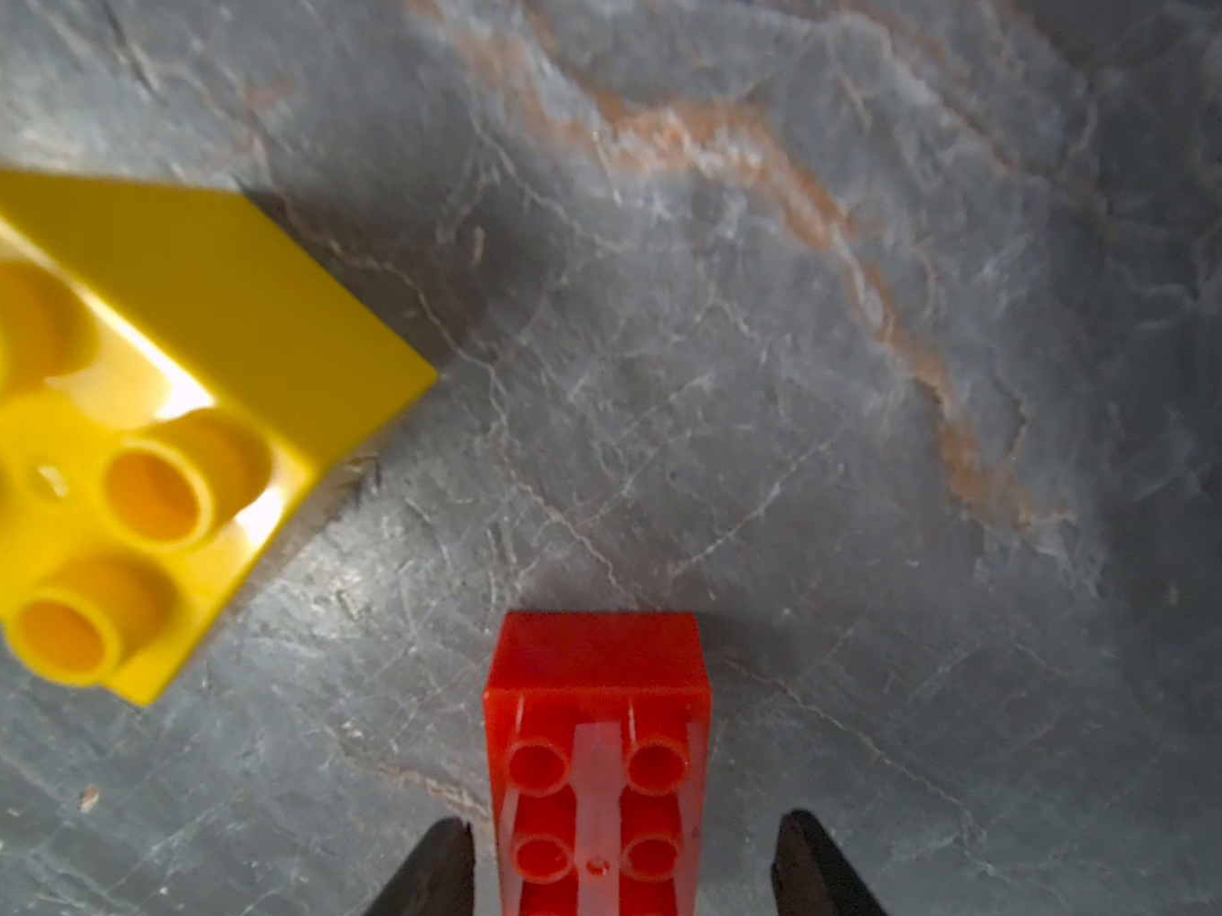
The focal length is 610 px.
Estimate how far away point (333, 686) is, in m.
0.105
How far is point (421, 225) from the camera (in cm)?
7.8
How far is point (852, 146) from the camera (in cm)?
7.6
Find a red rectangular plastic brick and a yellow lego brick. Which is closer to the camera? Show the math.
Red rectangular plastic brick: at (594, 698), depth ≈ 8.3 cm
Yellow lego brick: at (112, 374), depth ≈ 4.7 cm
Depths: 4.7 < 8.3
Closer: yellow lego brick
